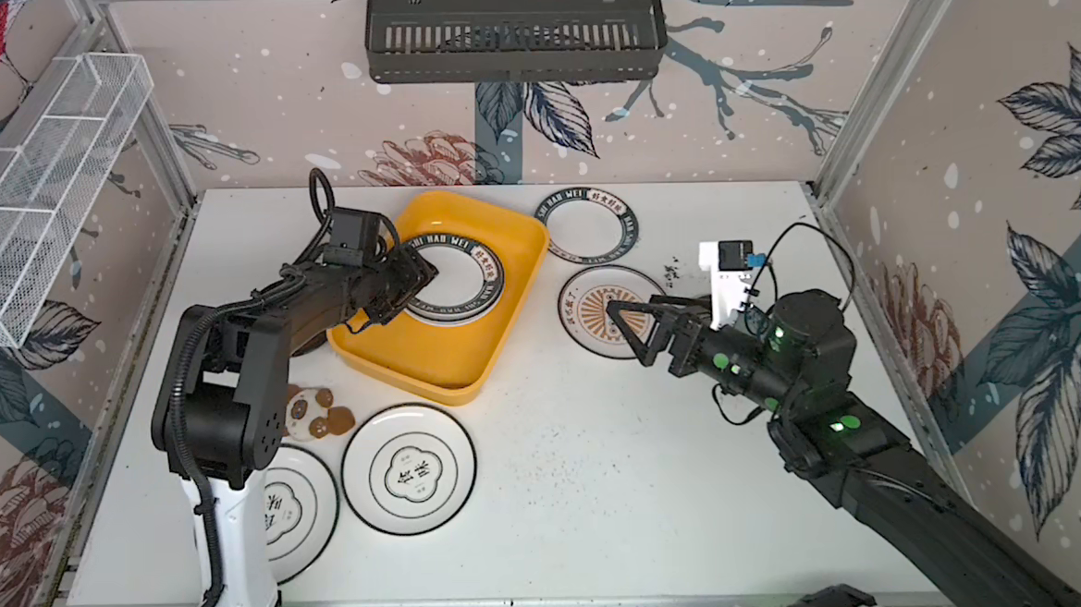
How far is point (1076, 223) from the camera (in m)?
0.727
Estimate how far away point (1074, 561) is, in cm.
75.3
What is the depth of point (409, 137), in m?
1.183
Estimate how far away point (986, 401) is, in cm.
88.0
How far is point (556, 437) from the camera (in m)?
0.924
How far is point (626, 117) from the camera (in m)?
1.161
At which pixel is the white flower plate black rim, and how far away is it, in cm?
(409, 468), 89.4 cm
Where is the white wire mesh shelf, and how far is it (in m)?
(105, 91), 0.939 m
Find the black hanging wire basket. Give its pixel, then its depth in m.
(612, 30), 0.954 m
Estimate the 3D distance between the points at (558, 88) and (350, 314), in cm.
55.9
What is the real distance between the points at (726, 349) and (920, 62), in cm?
67.8
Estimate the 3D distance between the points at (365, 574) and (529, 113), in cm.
75.1
